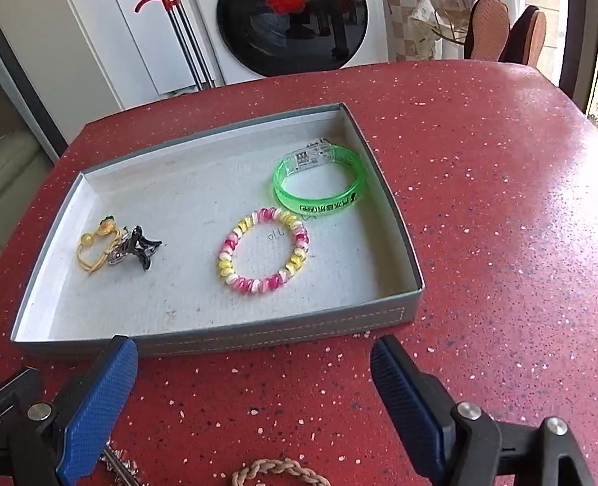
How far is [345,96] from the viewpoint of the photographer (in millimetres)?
393

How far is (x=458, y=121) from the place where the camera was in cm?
33.2

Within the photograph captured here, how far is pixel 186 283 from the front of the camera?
244mm

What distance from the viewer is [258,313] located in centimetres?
22.1

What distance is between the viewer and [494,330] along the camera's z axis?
0.623 ft

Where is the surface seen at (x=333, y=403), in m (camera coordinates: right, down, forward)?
(0.021, 0.090, 0.181)

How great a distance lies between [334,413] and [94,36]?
3.506 feet

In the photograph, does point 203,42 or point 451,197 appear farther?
point 203,42

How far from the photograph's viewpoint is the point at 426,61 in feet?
1.426

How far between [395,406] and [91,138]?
560 millimetres

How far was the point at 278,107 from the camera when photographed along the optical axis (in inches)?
15.77

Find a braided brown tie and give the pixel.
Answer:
[290,467]

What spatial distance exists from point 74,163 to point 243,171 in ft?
0.986

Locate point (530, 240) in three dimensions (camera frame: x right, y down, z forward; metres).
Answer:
(0.182, -0.003, 0.226)

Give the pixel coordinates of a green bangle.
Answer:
(318,206)

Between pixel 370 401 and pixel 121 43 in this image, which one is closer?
pixel 370 401

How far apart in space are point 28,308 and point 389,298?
0.272 metres

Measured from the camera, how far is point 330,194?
0.279 m

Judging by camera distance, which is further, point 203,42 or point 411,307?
point 203,42

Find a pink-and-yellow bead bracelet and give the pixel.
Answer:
(225, 259)
